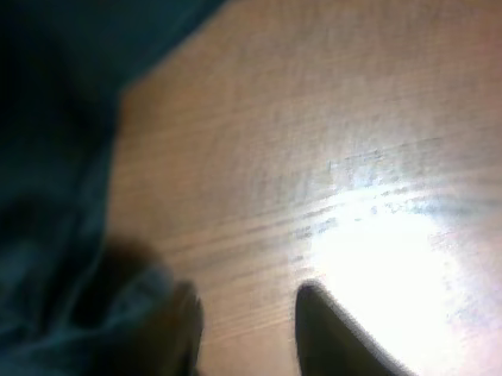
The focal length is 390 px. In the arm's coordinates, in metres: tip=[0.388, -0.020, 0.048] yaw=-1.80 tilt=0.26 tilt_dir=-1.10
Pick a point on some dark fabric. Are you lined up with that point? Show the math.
Dark fabric: pixel (16, 31)
Spot straight below the gripper: (218, 215)
Error right in the image ≈ -0.063 m
Error up in the image ≈ 0.066 m
Image right, in the arm's axes = (cos(yaw), sin(yaw)) = (cos(-1.80), sin(-1.80)) = (-0.227, -0.974)
Image up, in the arm's axes = (-sin(yaw), cos(yaw)) = (0.974, -0.227)
Move = error right × image right + error up × image up = -0.063 × (-0.227, -0.974) + 0.066 × (0.974, -0.227) = (0.079, 0.046) m
New position = tip + move = (0.388, -0.020) + (0.079, 0.046) = (0.467, 0.026) m
Length of the move = √(0.079² + 0.046²) = 0.091 m
Lined up (within 0.02 m)? 0.091 ≥ 0.02, so no
